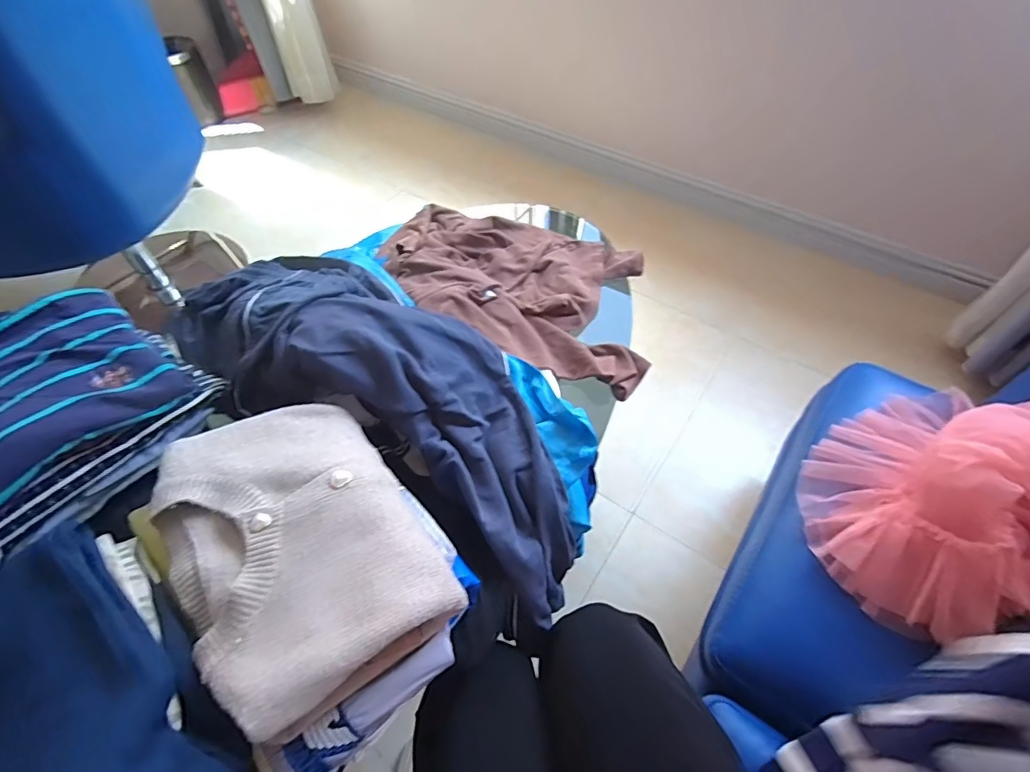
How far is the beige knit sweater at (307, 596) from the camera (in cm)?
43.4
